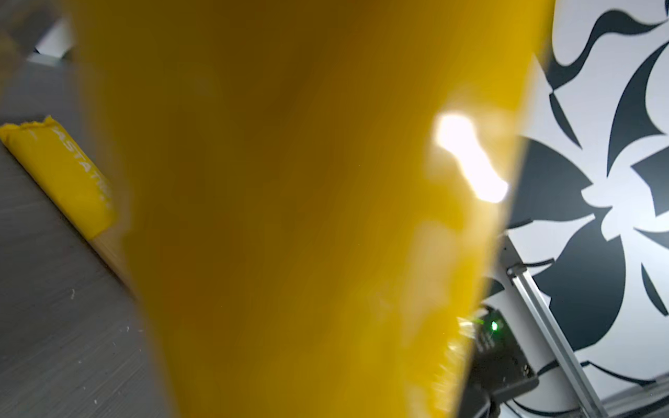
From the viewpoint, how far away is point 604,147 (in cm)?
62.8

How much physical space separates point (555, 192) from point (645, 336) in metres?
0.30

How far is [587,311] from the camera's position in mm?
677

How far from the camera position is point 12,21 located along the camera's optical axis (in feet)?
0.40

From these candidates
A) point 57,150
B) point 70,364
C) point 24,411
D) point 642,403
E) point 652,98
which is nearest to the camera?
point 24,411

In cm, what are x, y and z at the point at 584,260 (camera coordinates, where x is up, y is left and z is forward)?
(-8.9, -44.5, 66.3)

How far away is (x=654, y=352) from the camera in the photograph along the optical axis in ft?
2.20

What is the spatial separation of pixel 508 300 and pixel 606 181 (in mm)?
250

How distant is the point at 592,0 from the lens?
0.60 meters

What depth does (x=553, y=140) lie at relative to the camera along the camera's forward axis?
63.8 centimetres

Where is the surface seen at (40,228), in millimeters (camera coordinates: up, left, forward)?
(-21, 334, 372)

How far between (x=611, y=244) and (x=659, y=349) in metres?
0.21

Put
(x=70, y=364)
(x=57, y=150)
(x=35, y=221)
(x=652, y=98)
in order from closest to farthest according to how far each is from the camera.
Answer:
(x=70, y=364) → (x=35, y=221) → (x=57, y=150) → (x=652, y=98)

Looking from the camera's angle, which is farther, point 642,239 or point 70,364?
point 642,239

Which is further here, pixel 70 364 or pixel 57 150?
pixel 57 150

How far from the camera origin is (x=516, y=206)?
66.4cm

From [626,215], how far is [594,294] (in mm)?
141

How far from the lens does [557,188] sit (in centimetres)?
65.0

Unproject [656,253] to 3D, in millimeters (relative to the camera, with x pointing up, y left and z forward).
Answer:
(-76, -551, 644)

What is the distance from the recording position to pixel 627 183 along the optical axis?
63.2 cm

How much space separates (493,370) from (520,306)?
0.47m

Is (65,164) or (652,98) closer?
(65,164)

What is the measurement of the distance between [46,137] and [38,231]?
114 millimetres
